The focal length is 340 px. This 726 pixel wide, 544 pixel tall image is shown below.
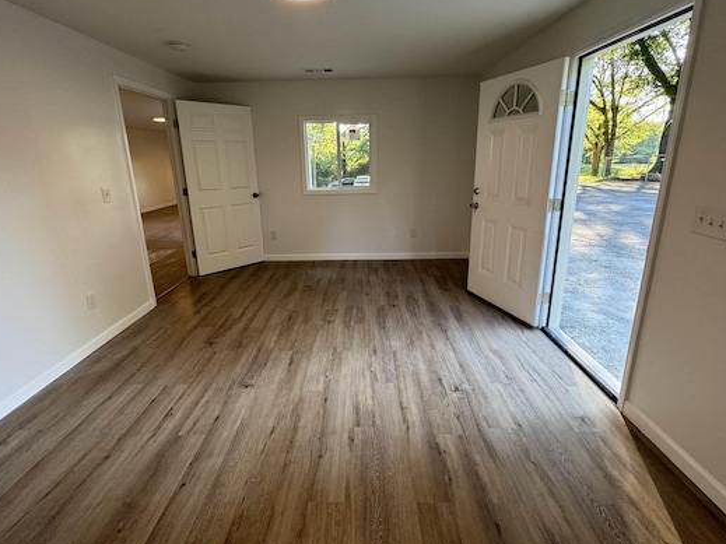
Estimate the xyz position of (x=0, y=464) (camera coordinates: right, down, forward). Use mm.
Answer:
(-1684, 886, 1638)

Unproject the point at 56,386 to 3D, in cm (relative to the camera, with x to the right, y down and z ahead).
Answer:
(-192, 70, 217)

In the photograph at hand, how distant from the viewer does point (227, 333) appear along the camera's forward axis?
9.18ft

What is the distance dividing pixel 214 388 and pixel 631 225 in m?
5.30

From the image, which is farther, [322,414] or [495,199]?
[495,199]

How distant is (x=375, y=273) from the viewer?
4.14 meters

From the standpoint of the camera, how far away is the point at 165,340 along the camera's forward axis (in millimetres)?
2698

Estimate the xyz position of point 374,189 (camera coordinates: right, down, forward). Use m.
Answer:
(0.14, -1.10, 4.39)

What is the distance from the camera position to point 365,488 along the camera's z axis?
4.95 feet

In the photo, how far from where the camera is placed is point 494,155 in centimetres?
293

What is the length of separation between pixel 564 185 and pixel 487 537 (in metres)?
2.18

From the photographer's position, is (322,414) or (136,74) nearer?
(322,414)

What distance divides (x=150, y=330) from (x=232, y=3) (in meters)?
2.48

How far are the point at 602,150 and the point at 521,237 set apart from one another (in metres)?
3.44

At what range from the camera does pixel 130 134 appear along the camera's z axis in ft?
26.4

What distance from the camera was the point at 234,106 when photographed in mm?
3883

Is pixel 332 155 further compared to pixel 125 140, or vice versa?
pixel 332 155

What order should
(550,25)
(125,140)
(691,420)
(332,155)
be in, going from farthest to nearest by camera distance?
(332,155) > (125,140) > (550,25) > (691,420)

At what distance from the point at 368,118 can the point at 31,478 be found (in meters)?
4.11

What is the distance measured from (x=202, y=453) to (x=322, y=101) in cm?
381

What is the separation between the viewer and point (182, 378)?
2.25 meters

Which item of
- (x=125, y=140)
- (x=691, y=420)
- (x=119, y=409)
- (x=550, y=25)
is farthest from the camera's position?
(x=125, y=140)

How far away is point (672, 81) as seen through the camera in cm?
308
